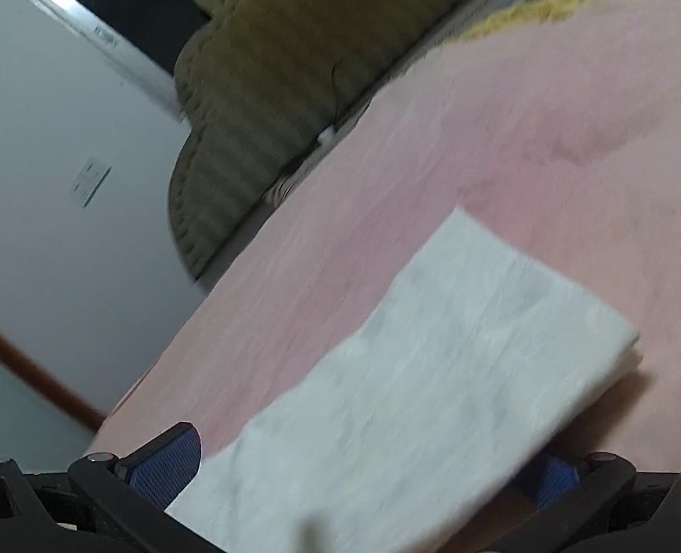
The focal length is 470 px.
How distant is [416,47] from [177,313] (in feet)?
4.32

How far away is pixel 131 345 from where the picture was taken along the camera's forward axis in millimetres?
1760

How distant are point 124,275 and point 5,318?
65.1 cm

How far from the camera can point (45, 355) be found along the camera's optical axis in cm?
172.7

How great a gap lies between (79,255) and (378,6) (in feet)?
4.69

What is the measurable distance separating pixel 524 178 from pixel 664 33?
16.9 centimetres

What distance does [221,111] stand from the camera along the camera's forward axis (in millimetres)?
1495

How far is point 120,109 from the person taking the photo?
59.23 inches

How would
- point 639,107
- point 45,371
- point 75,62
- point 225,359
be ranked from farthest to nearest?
point 45,371 → point 75,62 → point 225,359 → point 639,107

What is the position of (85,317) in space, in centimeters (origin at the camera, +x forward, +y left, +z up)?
(170.7, 104.3, -14.5)

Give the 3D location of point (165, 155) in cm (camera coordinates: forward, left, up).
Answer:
(156.9, 62.6, 44.3)

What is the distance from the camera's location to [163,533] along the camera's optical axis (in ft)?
0.20

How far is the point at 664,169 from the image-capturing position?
0.568 feet

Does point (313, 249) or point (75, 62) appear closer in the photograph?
point (313, 249)

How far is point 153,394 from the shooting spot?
2.335 ft

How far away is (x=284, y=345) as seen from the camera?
1.250ft

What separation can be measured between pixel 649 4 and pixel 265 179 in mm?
1393

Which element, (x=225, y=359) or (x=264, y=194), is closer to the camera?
(x=225, y=359)

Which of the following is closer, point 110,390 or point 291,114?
point 291,114

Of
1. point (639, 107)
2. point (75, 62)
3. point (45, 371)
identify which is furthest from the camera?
point (45, 371)

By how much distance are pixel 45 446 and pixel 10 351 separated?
19.12 inches

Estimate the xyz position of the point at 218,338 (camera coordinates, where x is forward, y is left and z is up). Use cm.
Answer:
(57.4, 15.5, -7.6)

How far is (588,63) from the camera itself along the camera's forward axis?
293 mm
